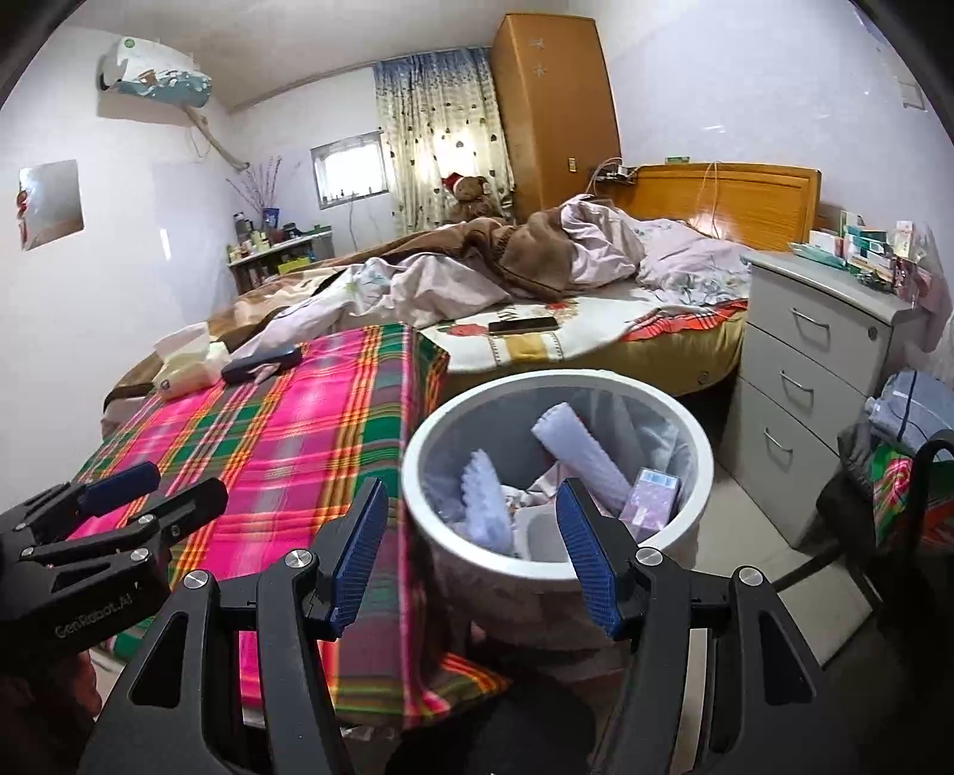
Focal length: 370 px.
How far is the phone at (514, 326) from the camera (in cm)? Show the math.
Physical span ≈ 15.8 cm
Edges: (488, 329), (557, 322)
Span in the image = sqrt((557 - 488)^2 + (329 - 322)^2) = 69 px
Distance = focal length * physical span / span in the image = 370 * 15.8 / 69 = 84.7 cm
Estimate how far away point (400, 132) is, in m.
2.150
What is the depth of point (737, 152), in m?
0.846
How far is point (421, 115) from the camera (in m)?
2.106
